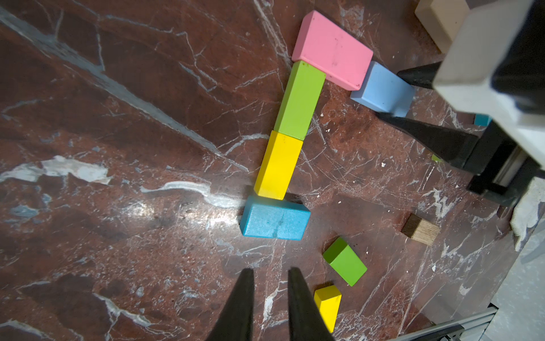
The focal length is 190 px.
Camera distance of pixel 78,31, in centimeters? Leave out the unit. 10.2
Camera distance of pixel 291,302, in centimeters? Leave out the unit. 7.4
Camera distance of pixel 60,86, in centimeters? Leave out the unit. 10.5
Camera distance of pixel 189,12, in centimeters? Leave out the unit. 11.6
